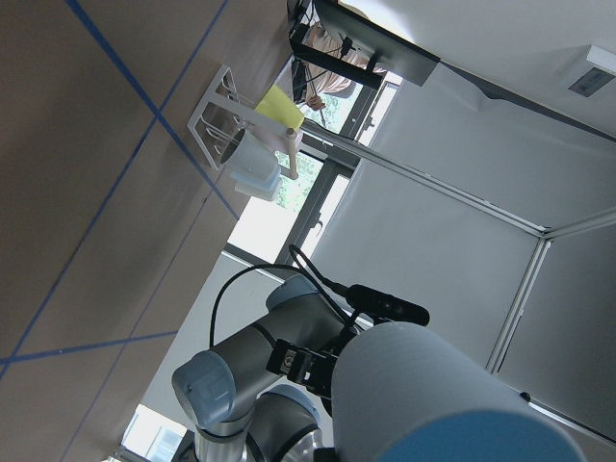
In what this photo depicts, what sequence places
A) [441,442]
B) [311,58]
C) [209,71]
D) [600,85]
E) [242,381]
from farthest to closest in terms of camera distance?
[600,85] → [311,58] → [209,71] → [242,381] → [441,442]

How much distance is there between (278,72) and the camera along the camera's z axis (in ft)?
3.73

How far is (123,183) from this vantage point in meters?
0.66

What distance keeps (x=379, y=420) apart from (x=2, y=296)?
541 mm

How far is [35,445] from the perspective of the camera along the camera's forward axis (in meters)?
0.79

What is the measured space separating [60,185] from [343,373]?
477 mm

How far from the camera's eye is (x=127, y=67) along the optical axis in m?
0.55

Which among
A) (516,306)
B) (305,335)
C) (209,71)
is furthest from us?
(516,306)

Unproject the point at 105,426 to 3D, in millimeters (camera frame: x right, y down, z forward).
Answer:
(-512, 487, 1126)

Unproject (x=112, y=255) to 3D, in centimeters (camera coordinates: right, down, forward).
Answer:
(-32.3, 3.6, 73.7)

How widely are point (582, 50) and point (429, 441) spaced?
283.0 centimetres

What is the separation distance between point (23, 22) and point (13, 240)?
23.5cm

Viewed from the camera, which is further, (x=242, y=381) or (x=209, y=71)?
(x=209, y=71)

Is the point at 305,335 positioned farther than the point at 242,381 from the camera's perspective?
Yes

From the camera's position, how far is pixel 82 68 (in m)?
0.47

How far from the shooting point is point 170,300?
116.3 cm

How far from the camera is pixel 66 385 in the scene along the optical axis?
80.2cm

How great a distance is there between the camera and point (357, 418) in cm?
14.7

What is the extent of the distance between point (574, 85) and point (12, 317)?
2990 mm

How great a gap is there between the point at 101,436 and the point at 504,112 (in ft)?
9.49

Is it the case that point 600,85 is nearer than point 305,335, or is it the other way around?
point 305,335

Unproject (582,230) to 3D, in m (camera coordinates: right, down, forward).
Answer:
(0.764, -0.009, 1.244)

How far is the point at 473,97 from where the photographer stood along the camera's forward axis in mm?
2978
